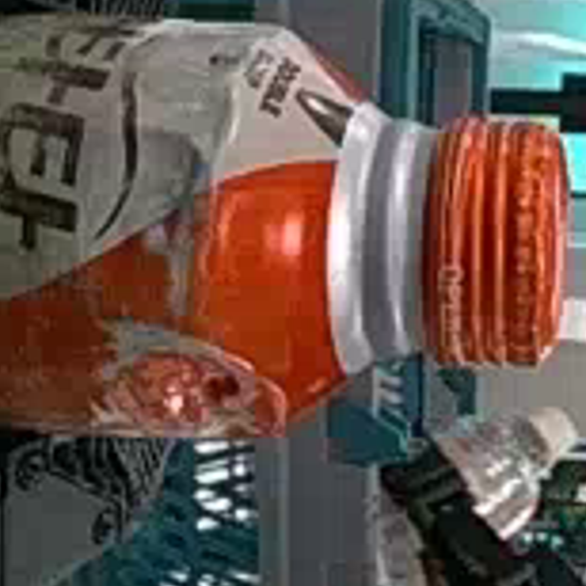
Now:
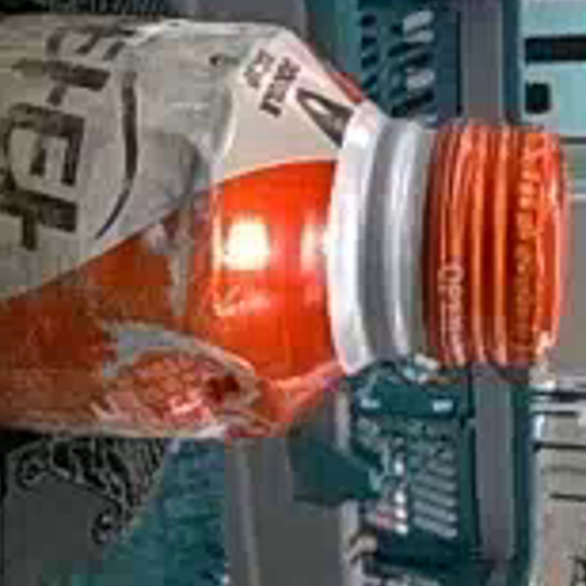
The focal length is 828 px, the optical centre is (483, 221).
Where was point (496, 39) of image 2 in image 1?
[466, 81]
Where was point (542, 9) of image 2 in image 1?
hidden
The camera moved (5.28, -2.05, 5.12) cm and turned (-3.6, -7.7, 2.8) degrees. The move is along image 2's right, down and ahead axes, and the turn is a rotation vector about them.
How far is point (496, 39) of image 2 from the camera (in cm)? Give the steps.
In image 1: (466, 81)
Lens distortion: small
Without the rotation = (466, 81) rotated by (3.6, 7.7, -2.8) degrees = (570, 24)
Shift in x = 570 − 496 = 74 px
Pixels from centre = 570 − 483 = 87 px
Depth = (focal length × move right − pixels from centre × move ahead) ÷ shift = (828 × 5.28 − 87 × 5.12) ÷ 74 = (4371.84 − 445.44) ÷ 74 = 3926.4 ÷ 74 = 53.1 cm
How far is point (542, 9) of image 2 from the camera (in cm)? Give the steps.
In image 1: hidden, so can't triangulate
Depth by eye ≈ 223.3 cm
